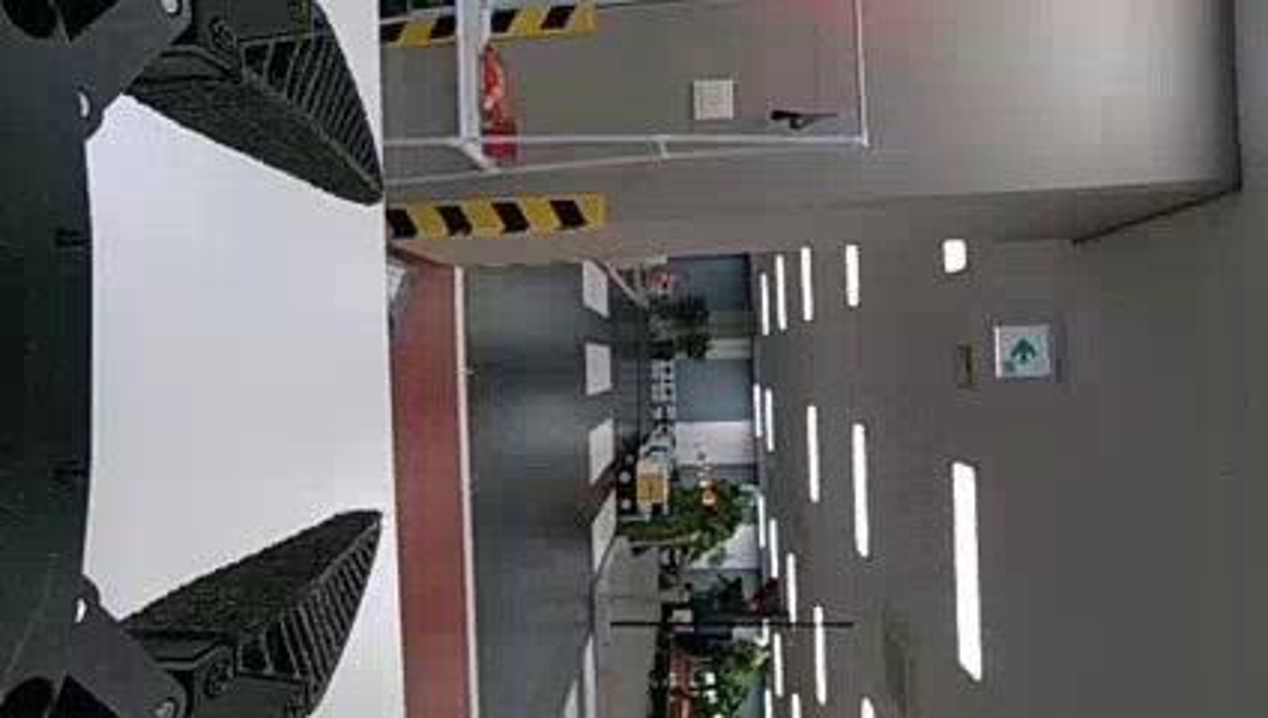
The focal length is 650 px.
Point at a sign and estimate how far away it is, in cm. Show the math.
Pixel: (1024, 339)
Opposite edges: (998, 354), (1052, 351)
Size in pixels = √((1052 − 998)² + (354 − 351)²) = 54 px
Real size ≈ 22.7 cm
Depth = focal length × real size ÷ size in pixels = 650 × 22.7 ÷ 54 = 273.2 cm
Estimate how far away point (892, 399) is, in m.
5.22
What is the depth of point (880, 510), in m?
5.66
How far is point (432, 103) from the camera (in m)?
2.10
